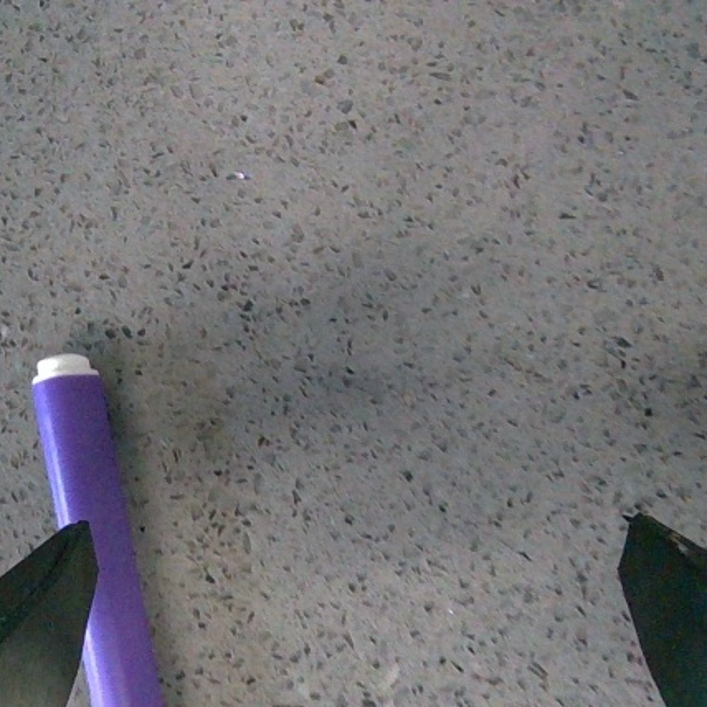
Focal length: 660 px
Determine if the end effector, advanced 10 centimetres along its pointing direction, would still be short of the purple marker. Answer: no
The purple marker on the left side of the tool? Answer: yes
